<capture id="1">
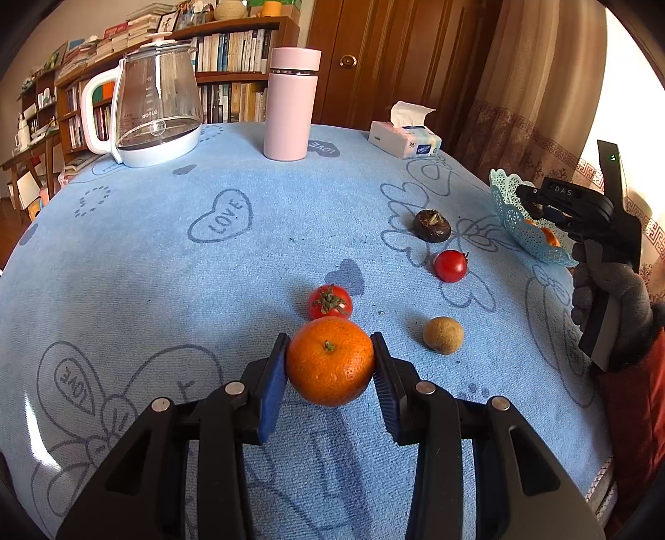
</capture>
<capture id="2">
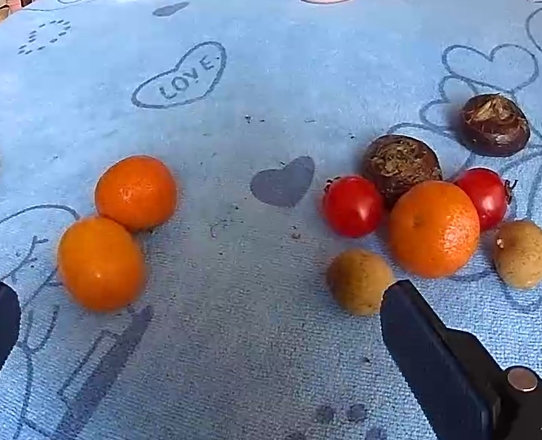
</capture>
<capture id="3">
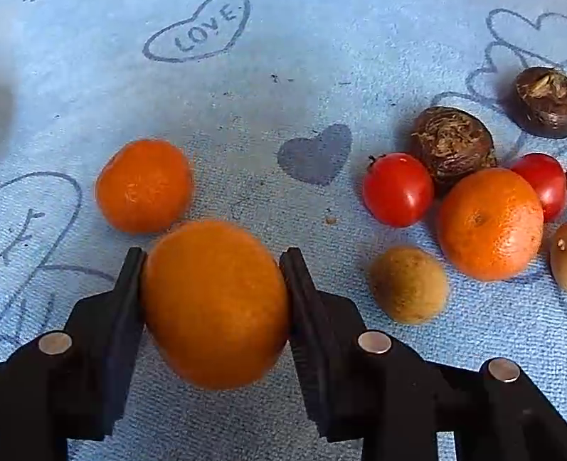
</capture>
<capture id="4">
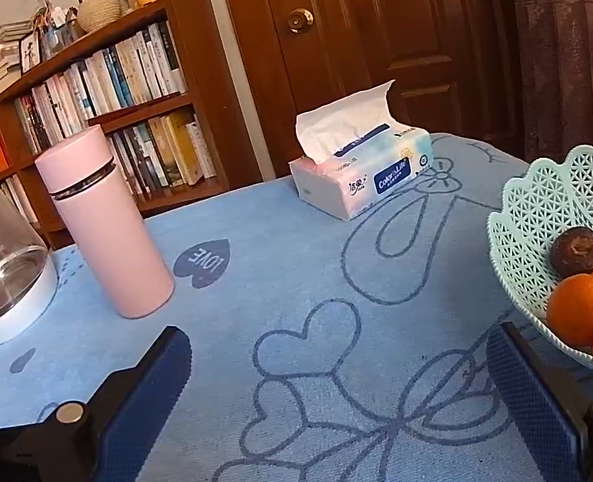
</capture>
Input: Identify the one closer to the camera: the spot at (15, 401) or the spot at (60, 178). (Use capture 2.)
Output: That would be the spot at (15, 401).
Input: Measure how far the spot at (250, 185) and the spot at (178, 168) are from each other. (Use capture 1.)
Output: Best guess: 115 mm.
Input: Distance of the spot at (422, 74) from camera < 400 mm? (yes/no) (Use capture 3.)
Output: yes
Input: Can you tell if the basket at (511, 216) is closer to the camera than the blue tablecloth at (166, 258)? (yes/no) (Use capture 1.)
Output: no
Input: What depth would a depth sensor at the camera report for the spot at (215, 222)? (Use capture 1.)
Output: It's roughly 211 mm from the lens.
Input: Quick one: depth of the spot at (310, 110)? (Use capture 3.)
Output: It's about 207 mm away.
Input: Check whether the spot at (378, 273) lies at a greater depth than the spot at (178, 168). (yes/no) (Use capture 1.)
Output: no
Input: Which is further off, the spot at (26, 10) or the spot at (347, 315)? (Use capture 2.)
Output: My answer is the spot at (26, 10).
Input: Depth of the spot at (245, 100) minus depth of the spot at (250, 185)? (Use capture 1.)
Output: 596 mm more distance.
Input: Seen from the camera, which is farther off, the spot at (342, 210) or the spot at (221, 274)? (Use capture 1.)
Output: The spot at (342, 210), it's more distant.
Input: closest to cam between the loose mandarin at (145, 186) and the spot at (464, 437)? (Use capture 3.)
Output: The spot at (464, 437) sits closer.
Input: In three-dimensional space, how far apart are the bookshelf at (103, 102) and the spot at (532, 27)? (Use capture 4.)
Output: Just about 1190 mm.
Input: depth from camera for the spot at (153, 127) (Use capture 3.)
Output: 208 mm, roughly.
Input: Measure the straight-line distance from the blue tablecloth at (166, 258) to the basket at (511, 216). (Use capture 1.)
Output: Looks like 378 mm.
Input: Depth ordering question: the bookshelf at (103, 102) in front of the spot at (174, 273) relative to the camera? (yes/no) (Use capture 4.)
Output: no
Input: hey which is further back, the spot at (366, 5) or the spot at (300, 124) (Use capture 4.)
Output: the spot at (366, 5)
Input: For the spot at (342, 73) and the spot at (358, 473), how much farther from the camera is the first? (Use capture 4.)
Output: It's 899 mm farther away.
